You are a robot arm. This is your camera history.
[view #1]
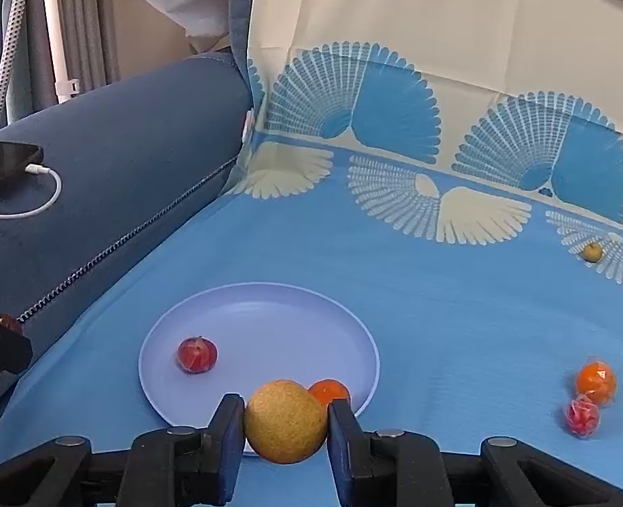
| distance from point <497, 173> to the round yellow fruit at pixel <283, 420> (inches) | 26.0 |
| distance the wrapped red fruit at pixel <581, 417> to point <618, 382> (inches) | 3.6 |
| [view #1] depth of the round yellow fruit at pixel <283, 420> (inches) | 5.1 |
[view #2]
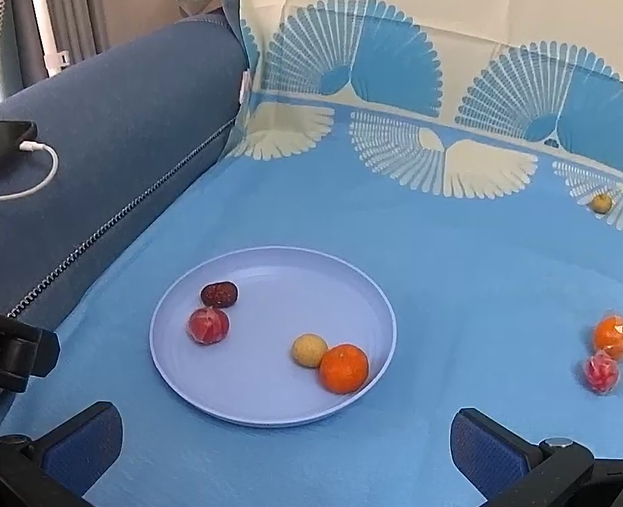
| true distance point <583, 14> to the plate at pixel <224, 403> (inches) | 26.0 |
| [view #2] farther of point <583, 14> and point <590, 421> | point <583, 14> |
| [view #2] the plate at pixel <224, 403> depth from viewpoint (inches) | 14.4 |
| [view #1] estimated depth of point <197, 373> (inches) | 16.3 |
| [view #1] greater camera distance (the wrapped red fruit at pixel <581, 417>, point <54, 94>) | point <54, 94> |
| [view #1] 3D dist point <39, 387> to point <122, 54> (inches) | 37.7 |
